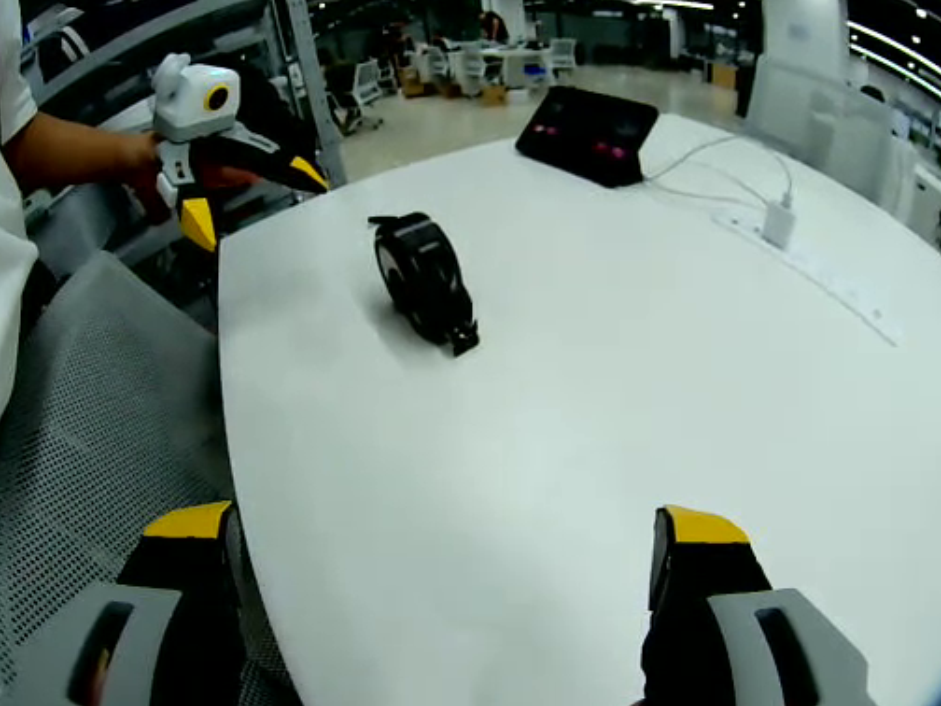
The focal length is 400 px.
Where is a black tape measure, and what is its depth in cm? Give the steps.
Pixel: (415, 254)
Edges: (402, 216), (444, 342)
Size in the image = √((444 - 402)² + (342 - 216)²) = 133 px
Actual size ≈ 10.2 cm
Distance = focal length · actual size / size in the image = 400 · 10.2 / 133 = 30.7 cm
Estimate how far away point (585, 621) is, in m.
0.140
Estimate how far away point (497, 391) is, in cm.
25.6
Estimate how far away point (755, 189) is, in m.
0.422
